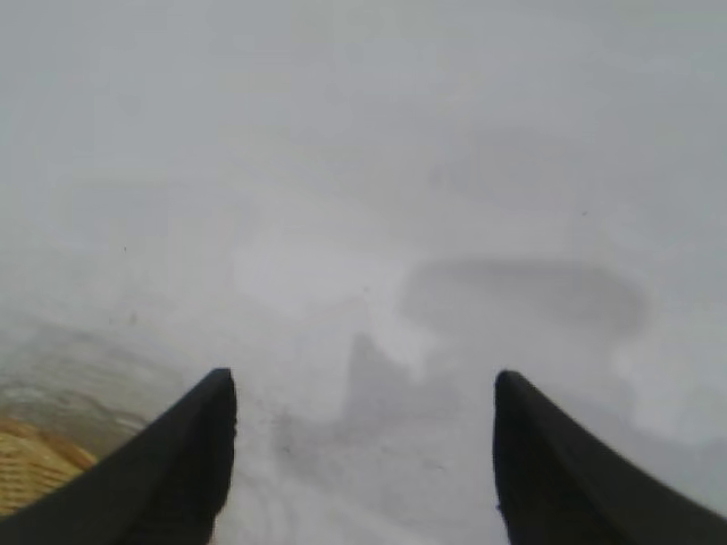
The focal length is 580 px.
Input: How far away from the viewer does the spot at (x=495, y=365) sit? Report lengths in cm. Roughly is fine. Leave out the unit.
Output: 20
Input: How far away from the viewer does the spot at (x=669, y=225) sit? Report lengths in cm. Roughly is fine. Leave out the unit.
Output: 19
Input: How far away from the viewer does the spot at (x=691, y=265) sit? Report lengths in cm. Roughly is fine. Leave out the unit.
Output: 19
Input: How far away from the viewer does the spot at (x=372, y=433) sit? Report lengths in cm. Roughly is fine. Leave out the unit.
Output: 21
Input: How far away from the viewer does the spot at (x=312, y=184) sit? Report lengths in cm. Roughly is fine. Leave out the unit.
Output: 23
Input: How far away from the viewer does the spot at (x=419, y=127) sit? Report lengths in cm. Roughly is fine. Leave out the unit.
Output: 23
